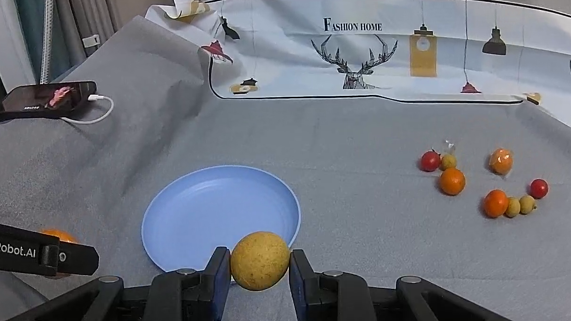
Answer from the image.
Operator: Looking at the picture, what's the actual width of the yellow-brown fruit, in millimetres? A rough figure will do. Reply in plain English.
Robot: 25 millimetres wide.
